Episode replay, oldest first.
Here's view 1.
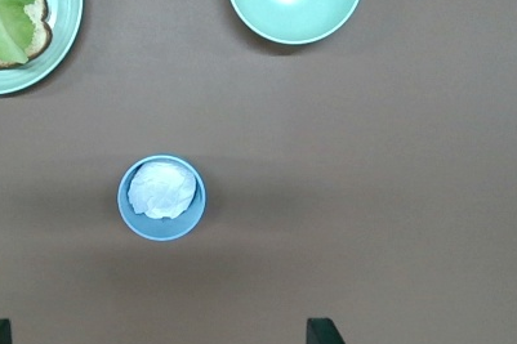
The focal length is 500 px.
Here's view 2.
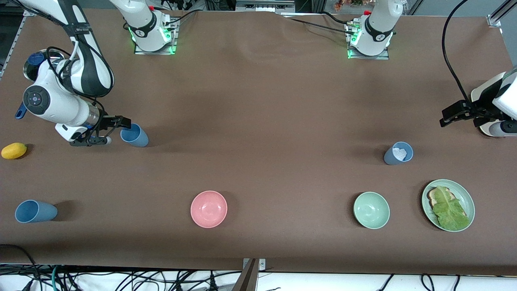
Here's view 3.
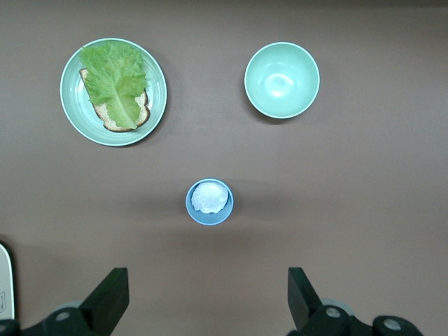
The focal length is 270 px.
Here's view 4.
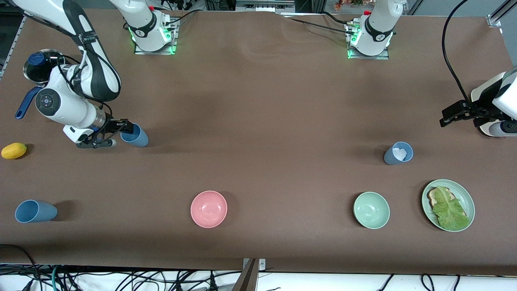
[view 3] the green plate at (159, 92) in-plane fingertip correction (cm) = left by 12.0; up by 18.3
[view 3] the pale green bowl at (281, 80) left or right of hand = right
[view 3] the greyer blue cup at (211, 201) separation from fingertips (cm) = 34.2
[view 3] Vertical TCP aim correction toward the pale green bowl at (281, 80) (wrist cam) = up
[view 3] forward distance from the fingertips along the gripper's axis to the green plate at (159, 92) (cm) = 37.7
